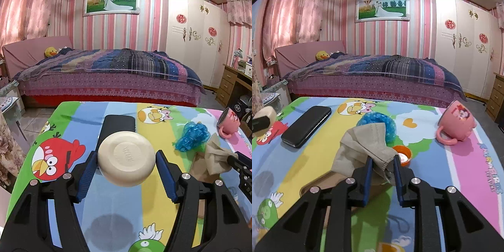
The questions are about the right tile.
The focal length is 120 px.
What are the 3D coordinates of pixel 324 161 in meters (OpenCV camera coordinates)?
(-0.097, 0.064, 0.194)

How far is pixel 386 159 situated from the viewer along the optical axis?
115 millimetres

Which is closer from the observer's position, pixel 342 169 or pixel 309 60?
pixel 342 169

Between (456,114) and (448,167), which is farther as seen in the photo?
(456,114)

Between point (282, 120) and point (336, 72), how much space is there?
870 mm

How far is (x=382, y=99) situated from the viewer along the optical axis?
3.403ft

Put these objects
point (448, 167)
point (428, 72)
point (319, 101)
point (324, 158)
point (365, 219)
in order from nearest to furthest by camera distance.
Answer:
point (365, 219) → point (448, 167) → point (324, 158) → point (319, 101) → point (428, 72)

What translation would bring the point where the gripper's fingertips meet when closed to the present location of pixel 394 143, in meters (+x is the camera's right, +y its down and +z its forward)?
(0.026, -0.004, 0.102)

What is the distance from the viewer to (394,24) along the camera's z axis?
78.70 inches

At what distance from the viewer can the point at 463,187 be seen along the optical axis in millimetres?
137

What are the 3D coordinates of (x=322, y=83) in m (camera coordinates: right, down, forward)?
(-0.590, -0.451, 1.111)

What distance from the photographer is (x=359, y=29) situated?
224.3cm

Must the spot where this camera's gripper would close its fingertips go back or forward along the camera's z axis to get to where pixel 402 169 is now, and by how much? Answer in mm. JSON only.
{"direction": "back", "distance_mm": 38}

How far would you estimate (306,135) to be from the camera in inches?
9.25

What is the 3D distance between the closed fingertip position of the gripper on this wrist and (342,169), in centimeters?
4.9

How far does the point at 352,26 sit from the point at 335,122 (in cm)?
322.4

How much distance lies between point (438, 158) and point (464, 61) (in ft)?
7.890

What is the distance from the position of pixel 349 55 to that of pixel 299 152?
2959mm

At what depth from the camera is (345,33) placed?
234.9 centimetres

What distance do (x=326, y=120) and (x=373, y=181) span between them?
231mm

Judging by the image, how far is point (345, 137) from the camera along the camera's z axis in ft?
0.487

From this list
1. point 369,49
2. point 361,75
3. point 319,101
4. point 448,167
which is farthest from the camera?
point 369,49

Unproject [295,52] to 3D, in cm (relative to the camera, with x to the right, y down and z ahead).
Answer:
(-138.2, -121.6, 135.0)

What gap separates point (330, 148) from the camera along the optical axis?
222mm

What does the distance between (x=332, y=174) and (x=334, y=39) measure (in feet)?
10.722

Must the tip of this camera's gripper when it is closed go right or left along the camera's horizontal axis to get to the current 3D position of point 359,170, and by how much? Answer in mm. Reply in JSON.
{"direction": "left", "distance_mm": 22}

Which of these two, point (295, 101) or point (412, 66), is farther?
point (412, 66)
